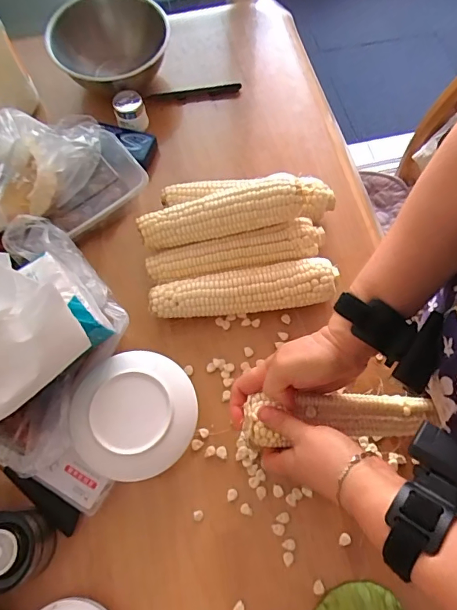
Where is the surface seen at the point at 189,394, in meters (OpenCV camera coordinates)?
(-0.038, 0.088, 0.430)

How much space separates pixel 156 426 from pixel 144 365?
62 millimetres

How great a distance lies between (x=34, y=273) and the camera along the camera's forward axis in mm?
401

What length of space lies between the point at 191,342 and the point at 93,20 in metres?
0.481

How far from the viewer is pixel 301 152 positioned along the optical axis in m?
0.610

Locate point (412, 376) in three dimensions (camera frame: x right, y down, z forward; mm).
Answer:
(156, 60, 366)

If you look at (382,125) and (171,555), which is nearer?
(171,555)

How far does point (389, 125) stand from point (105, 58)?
4.339 ft

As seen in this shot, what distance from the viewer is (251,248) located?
51.1cm

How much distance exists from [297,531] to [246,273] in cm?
27.6

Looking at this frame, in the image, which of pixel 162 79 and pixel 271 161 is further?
pixel 162 79

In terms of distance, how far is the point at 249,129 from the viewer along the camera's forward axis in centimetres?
62.9

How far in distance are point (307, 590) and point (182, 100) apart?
2.096 feet

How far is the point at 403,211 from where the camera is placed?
35.0 cm

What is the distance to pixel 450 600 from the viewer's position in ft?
0.815

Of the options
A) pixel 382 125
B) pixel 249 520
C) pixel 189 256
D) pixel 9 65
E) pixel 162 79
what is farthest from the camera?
pixel 382 125

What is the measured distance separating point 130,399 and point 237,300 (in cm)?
15.7

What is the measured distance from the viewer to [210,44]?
27.13 inches

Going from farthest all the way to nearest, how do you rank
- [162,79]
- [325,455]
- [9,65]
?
[162,79] > [9,65] > [325,455]

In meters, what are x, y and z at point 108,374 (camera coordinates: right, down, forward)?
(-0.118, 0.068, 0.438)

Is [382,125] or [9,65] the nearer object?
[9,65]

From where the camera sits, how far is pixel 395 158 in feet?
4.987

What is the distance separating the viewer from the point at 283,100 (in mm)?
648
